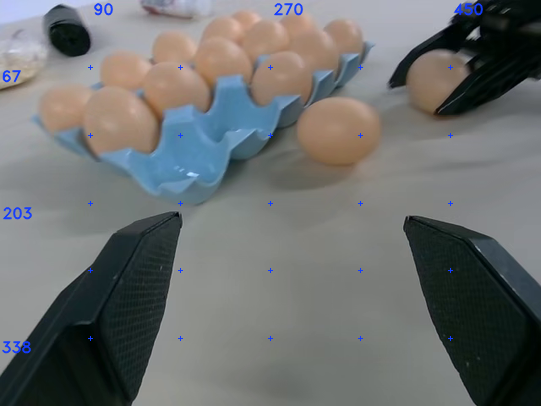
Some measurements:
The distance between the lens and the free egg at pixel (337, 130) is 18.6 cm.
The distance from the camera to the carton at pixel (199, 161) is 19.3 cm.
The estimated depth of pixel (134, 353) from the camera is 6.8 cm.
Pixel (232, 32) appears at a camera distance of 27.5 cm.
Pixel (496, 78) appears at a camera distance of 22.2 cm.
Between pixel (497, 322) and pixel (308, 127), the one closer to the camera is pixel (497, 322).
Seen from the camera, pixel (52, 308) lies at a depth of 5.9 cm.
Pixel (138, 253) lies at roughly 6.9 cm from the camera.
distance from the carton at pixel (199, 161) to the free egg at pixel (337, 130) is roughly 8.0 cm
